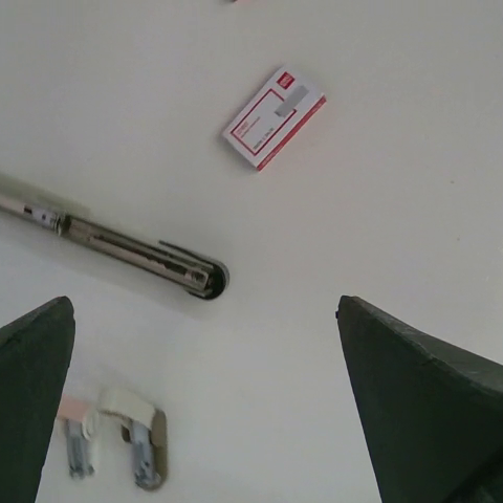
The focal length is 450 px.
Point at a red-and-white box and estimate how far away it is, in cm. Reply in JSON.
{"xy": [287, 102], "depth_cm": 32.4}
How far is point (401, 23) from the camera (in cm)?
30.5
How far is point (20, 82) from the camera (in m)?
0.402
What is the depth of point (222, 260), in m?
0.344
